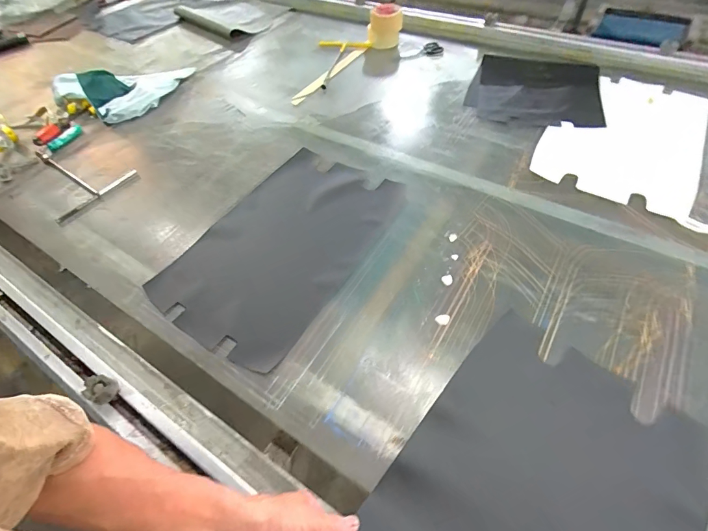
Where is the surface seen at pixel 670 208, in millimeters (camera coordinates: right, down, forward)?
(600, -108, 681)

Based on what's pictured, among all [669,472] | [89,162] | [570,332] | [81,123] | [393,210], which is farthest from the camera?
[81,123]

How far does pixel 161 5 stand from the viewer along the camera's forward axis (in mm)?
1625

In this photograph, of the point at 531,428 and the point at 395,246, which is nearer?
the point at 531,428

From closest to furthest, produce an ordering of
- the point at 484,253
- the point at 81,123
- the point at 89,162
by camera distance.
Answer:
the point at 484,253, the point at 89,162, the point at 81,123

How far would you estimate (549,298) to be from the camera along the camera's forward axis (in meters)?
0.60

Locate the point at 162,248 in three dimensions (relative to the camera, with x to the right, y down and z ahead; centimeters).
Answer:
(-39.0, -3.5, 73.3)

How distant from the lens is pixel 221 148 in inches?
35.47

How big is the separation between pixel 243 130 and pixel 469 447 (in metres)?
0.88

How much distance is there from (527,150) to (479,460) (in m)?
0.65

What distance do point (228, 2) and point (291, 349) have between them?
1.68 m

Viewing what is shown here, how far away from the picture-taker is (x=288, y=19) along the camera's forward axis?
122.9 centimetres

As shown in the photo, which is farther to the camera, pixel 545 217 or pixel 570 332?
pixel 545 217

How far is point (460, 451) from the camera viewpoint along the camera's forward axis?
1.574 ft

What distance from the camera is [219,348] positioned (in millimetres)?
584

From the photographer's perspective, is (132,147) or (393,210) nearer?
(393,210)

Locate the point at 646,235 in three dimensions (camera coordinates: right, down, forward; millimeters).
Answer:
(536, -54, 659)

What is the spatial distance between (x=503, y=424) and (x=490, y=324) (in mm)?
149

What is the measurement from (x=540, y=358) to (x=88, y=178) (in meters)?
1.05

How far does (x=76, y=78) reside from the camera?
1145 millimetres

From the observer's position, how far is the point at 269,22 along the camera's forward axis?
1.24 m

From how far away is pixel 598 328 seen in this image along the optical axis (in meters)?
0.56

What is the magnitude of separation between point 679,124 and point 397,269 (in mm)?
765
